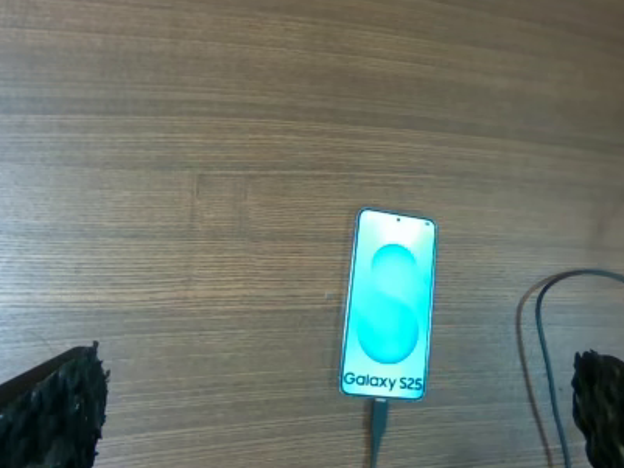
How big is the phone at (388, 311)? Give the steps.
Real size ~ 14.4 cm
Edges: (382, 397), (396, 214)
Size in pixels = sqrt((396 - 382)**2 + (397 - 214)**2) = 184 px
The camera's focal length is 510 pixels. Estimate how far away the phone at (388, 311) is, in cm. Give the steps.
Distance = focal length * real size / size in pixels = 510 * 14.4 / 184 = 39.9 cm
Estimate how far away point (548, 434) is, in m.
0.427
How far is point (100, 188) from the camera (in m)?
0.367
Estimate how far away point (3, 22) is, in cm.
37.3
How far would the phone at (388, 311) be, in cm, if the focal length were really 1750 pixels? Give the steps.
Distance = focal length * real size / size in pixels = 1750 * 14.4 / 184 = 137.0 cm
